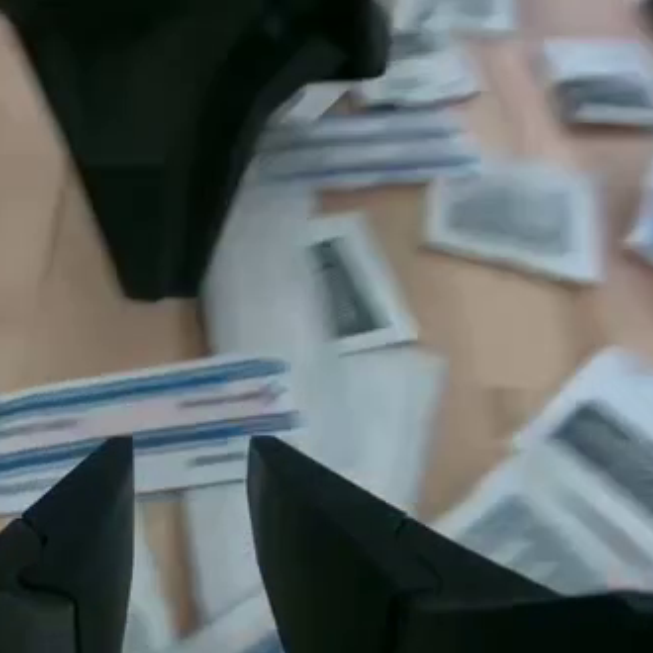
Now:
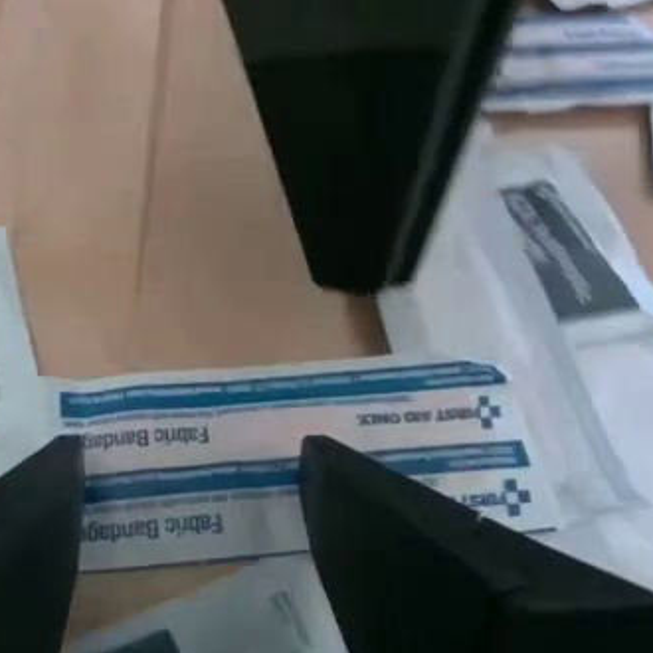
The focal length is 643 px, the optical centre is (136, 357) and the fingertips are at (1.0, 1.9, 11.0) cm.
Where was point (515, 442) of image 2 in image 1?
[285, 416]
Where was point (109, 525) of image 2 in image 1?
[10, 482]
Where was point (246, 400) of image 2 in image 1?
[106, 397]
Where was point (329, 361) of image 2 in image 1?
[163, 365]
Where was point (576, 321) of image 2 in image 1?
[342, 337]
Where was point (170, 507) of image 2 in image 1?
[49, 469]
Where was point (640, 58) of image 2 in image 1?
[434, 144]
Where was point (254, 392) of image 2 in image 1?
[112, 392]
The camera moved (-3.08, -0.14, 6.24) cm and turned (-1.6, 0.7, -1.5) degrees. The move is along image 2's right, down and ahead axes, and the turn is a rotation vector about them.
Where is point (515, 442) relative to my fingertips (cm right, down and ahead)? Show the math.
In image 1: (285, 416)
Lens distortion: small
Without the rotation = (285, 416) rotated by (1.6, -0.7, 1.5) degrees = (275, 402)
Parallax in x = 275 - 515 = -240 px
Pixels from centre = 275 - 136 = 139 px
Depth = (focal length × move right - pixels from centre × move ahead) / parallax = (643 × (-3.08) - 139 × 6.24) / (-240) = (-1980.44 - 867.36) / (-240) = -2847.8 / (-240) = 11.9 cm
Right of the camera = (x - centre x) × depth / focal length = (515 - 136) × 11.9 / 643 = 7.0 cm
Down from the camera = (y - centre y) × depth / focal length = (442 - 357) × 11.9 / 643 = 1.6 cm
From the fingertips = (right, down, depth) - fingertips = (7.0, 1.6, 11.9) - (1.0, 1.9, 11.0) = (6.0, -0.3, 0.9) cm
Would closing now pinch that exact spot? no
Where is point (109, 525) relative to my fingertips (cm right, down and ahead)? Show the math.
In image 1: (10, 482)
Lens distortion: small
Without the rotation = (10, 482) rotated by (1.6, -0.7, 1.5) degrees = (-1, 460)
Parallax in x = -1 - 109 = -110 px
Pixels from centre = -1 - 136 = -137 px
Depth = (focal length × move right - pixels from centre × move ahead) / parallax = (643 × (-3.08) - (-137) × 6.24) / (-110) = (-1980.44 - (-854.88)) / (-110) = -1125.56 / (-110) = 10.2 cm
Right of the camera = (x - centre x) × depth / focal length = (109 - 136) × 10.2 / 643 = -0.4 cm
Down from the camera = (y - centre y) × depth / focal length = (525 - 357) × 10.2 / 643 = 2.7 cm
From the fingertips = (right, down, depth) - fingertips = (-0.4, 2.7, 10.2) - (1.0, 1.9, 11.0) = (-1.4, 0.8, -0.8) cm
Would closing now pinch that exact spot? yes
